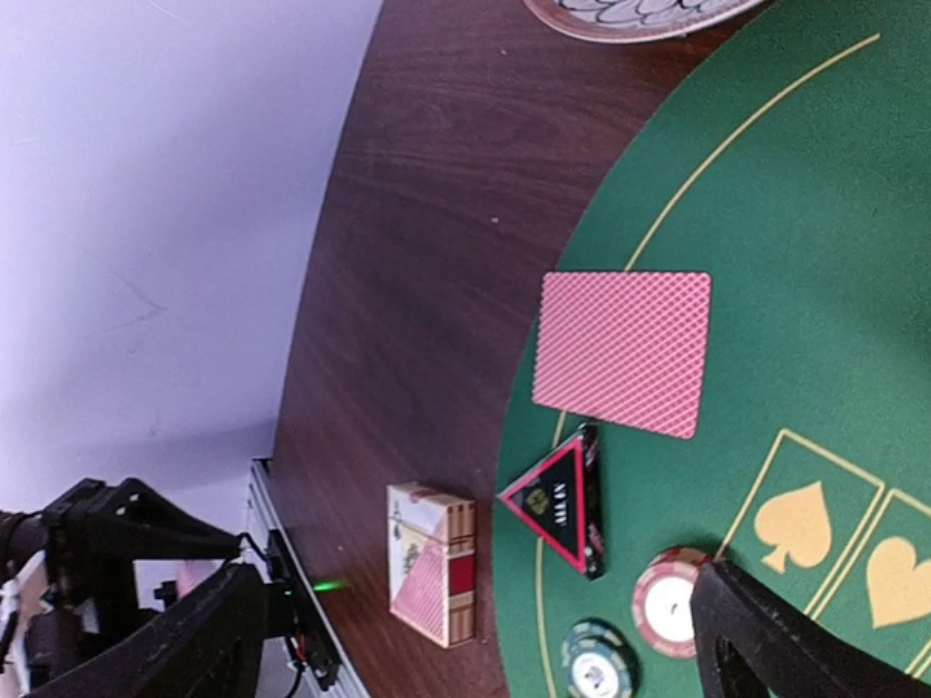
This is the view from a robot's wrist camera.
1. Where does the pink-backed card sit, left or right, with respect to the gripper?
right
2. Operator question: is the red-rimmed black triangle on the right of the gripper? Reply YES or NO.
YES
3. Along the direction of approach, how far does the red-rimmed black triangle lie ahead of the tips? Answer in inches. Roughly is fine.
4
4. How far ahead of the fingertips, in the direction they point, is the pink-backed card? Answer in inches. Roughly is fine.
5
